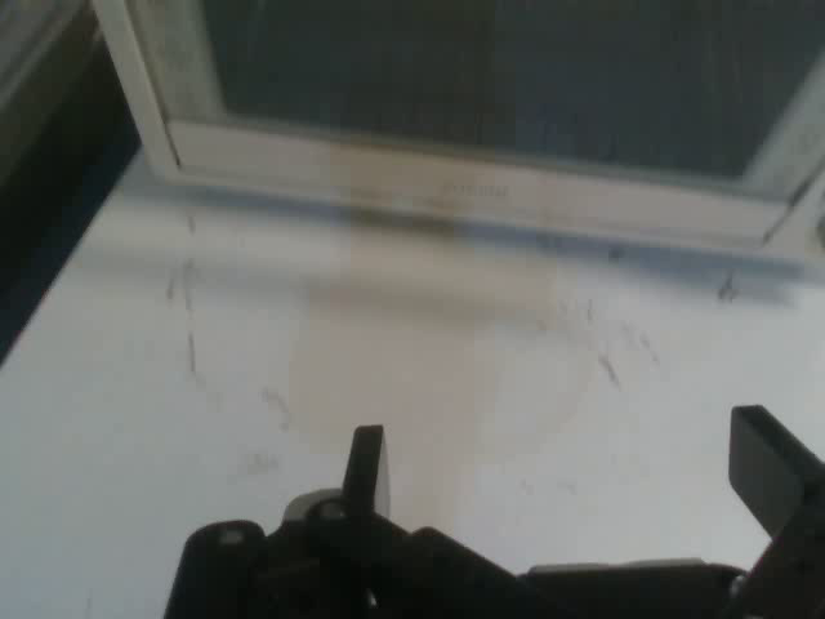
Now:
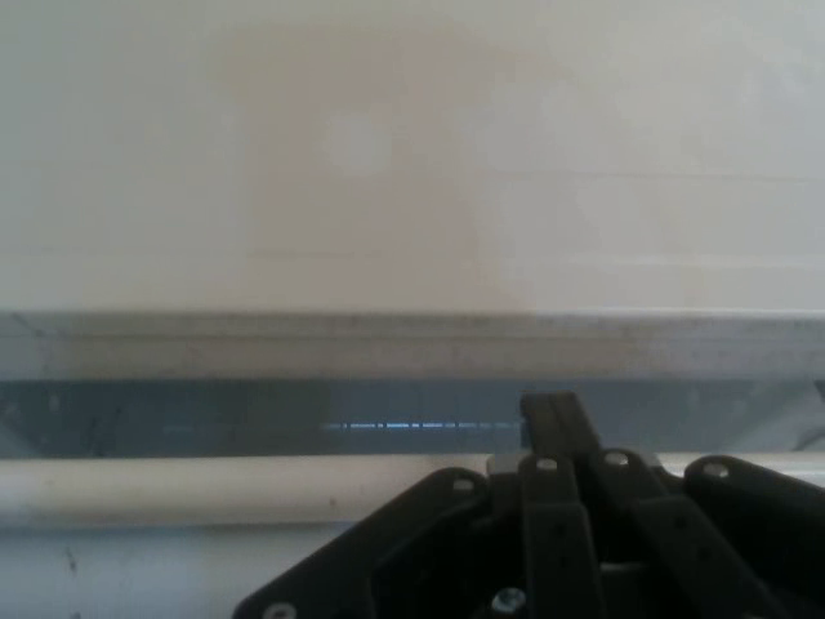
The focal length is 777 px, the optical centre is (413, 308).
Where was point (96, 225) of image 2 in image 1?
out of view
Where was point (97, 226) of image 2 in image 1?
out of view
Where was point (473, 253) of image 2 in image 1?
out of view
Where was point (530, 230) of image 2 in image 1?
out of view
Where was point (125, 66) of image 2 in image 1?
out of view
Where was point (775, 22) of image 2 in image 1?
out of view
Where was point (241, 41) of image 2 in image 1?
out of view
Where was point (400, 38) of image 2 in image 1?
out of view
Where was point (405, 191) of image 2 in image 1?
out of view
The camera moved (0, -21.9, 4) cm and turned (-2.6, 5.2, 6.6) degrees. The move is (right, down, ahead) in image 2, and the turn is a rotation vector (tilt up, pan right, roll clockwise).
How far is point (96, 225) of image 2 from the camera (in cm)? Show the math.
Match in image 1: out of view, so can't triangulate
Depth ≈ 25.0 cm
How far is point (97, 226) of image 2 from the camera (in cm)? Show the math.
Match in image 1: out of view, so can't triangulate
Depth ≈ 25.0 cm
